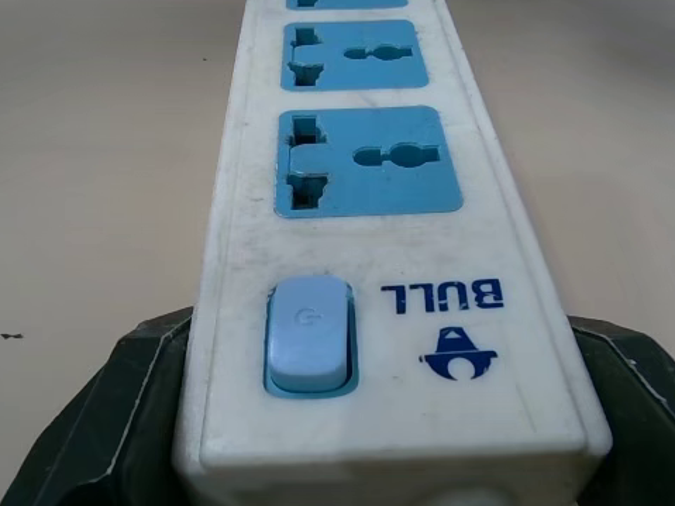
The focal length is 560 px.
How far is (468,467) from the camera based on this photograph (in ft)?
0.213

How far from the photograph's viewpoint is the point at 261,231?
89mm

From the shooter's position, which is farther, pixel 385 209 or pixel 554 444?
pixel 385 209

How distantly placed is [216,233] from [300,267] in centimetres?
1.6

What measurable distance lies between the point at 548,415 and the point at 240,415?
0.122 ft

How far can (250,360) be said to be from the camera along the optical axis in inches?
2.82

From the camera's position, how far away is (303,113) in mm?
112

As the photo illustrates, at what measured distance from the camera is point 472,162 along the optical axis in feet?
0.331

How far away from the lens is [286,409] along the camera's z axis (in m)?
0.067

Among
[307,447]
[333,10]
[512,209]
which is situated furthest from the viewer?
[333,10]

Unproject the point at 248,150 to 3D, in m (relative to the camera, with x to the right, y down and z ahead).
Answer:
(-0.017, -0.019, 0.106)

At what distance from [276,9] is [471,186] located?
0.083 metres

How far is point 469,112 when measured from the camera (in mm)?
113

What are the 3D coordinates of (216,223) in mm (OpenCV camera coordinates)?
(-20, -5, 91)

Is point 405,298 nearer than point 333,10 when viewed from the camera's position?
Yes

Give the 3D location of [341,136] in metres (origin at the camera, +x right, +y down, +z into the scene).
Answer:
(0.001, -0.022, 0.107)

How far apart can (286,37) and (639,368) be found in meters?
0.107

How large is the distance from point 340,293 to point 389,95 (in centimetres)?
5.7

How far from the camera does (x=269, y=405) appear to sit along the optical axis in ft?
0.221

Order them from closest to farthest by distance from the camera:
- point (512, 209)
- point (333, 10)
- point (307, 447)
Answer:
point (307, 447), point (512, 209), point (333, 10)

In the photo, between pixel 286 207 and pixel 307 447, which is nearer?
pixel 307 447

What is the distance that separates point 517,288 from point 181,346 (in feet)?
0.157

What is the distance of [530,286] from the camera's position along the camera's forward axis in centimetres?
7.9
